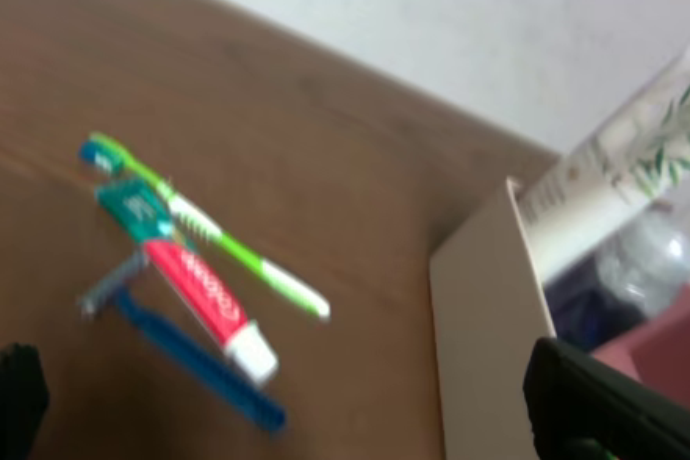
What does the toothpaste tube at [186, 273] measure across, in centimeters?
2.0
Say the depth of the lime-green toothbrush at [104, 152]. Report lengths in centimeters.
32.4
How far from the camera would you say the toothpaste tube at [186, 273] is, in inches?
10.7
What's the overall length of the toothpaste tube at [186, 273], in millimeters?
93
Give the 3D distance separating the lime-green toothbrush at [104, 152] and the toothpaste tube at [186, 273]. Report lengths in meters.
0.106
